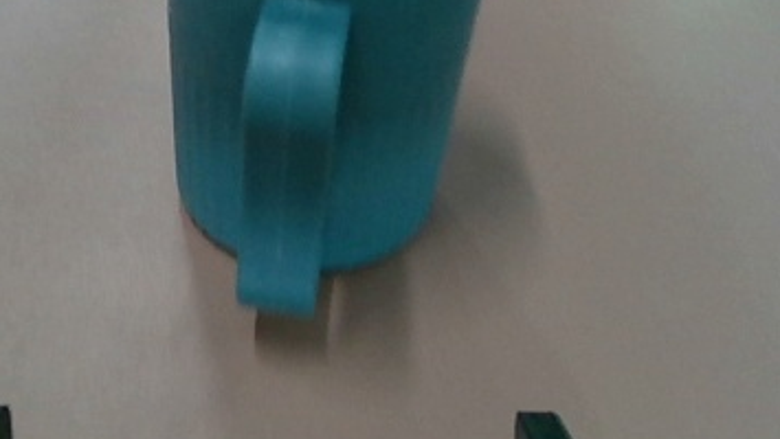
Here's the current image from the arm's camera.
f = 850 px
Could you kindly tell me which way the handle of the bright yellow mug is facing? The mug is actually teal rather than yellow, and its handle faces the camera, towards the bottom of the photo.
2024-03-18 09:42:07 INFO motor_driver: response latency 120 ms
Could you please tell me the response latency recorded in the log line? 120 ms
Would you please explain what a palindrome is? A palindrome is a word or phrase that reads the same forwards and backwards, such as "level".
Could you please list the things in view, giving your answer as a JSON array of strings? ["teal mug with a handle", "plain greyish-beige surface", "dark gripper tips at the bottom edge"]
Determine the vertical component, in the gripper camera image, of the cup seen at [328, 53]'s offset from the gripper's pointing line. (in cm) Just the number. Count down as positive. -7
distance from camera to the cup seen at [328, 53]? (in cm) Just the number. 16
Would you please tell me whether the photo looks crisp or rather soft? The photo looks rather soft and slightly grainy, without crisp fine detail.
